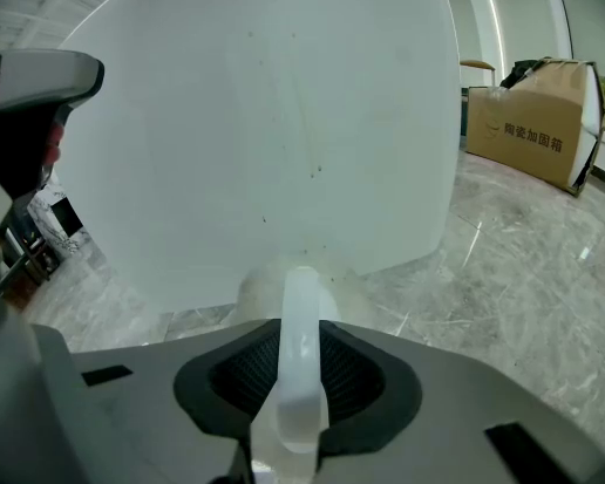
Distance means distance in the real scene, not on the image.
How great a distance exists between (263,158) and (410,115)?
211mm

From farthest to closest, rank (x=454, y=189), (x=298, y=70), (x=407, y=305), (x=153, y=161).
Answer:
(x=454, y=189), (x=407, y=305), (x=153, y=161), (x=298, y=70)

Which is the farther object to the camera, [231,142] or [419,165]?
[419,165]

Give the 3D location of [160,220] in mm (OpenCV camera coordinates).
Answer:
(-215, -30, 224)

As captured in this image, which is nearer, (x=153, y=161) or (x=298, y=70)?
(x=298, y=70)

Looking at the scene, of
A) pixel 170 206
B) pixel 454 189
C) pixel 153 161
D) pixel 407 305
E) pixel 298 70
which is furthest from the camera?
pixel 454 189

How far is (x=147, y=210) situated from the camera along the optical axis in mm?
212

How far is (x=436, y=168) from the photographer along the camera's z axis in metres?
0.233

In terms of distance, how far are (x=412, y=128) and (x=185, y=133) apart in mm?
297

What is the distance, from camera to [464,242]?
34.1 cm

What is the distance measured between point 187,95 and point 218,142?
6.9 centimetres

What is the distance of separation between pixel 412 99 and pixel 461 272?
0.331 m

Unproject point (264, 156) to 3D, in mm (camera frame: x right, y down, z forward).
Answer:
(-47, -105, 201)

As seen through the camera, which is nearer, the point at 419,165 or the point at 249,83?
the point at 249,83

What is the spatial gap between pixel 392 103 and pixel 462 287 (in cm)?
33.7

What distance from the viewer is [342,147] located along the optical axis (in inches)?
8.09

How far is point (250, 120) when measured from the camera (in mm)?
174

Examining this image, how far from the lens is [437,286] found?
11.18 inches

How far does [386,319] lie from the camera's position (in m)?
0.269

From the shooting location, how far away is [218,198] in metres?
0.222

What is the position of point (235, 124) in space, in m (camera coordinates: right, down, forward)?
(-0.079, -0.136, 0.175)

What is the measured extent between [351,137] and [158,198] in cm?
27.4

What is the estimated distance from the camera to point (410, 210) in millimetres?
270
